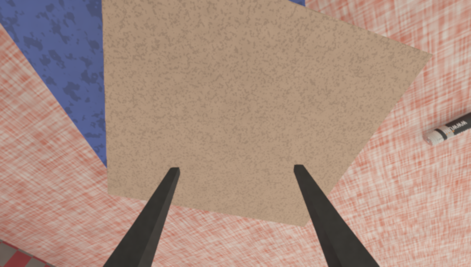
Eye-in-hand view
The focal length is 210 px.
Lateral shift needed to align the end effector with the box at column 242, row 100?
0.5 cm to the right
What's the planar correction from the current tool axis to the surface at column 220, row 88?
1.2 cm to the left and 4.0 cm up
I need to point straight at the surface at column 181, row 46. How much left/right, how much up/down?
3.7 cm to the left and 6.9 cm up
